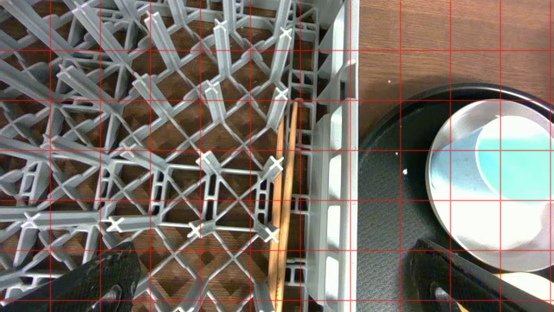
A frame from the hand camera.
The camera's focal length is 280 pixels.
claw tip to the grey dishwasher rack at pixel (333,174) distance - 15 cm
